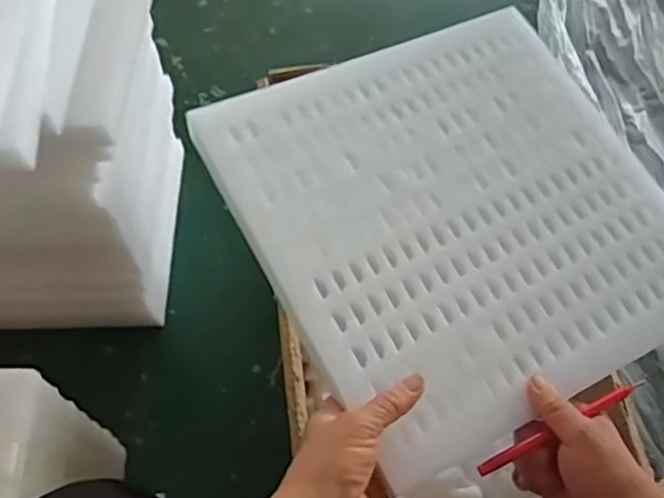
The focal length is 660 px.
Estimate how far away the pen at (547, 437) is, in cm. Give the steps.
Edge pixels: (478, 471), (642, 381)
Actual size across the line of sight: about 13.5 cm
Size in the image = sqrt((642 - 478)^2 + (471 - 381)^2) = 187 px
Depth = focal length * actual size / size in the image = 660 * 13.5 / 187 = 47.6 cm
